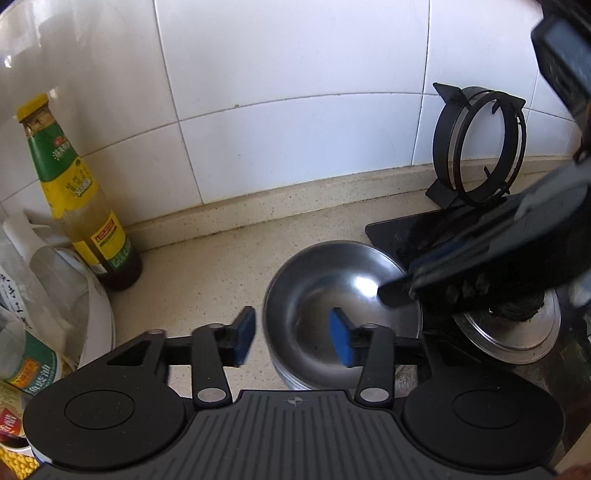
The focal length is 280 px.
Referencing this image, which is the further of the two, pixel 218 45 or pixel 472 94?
pixel 472 94

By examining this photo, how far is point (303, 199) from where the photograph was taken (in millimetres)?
372

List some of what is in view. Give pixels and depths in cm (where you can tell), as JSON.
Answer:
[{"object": "sauce bottle", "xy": [79, 207], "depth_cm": 21.6}, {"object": "white tiled wall", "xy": [295, 111], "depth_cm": 29.3}, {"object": "speckled counter", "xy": [221, 266], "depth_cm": 33.2}, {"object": "steel bowl", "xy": [303, 308]}, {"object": "black pan support ring", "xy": [480, 148]}]

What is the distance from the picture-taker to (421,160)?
0.388 meters

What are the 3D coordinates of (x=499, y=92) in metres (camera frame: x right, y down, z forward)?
(0.286, -0.219, 0.257)

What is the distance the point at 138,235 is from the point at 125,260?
5.4 cm

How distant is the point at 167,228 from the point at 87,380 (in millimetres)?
316

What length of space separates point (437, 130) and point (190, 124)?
0.320 meters

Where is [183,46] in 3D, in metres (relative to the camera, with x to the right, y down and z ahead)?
(-0.112, -0.203, 0.205)

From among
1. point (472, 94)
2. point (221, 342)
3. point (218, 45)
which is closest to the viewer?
point (221, 342)

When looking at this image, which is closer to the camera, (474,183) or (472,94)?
(472,94)

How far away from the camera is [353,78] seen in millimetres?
277

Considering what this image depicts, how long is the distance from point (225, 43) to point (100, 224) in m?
0.232

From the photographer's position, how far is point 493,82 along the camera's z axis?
0.983 feet

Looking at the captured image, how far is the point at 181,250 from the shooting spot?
354 millimetres

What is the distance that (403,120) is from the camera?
1.089 ft

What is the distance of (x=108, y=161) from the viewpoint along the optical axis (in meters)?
0.264

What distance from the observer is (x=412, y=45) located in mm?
251
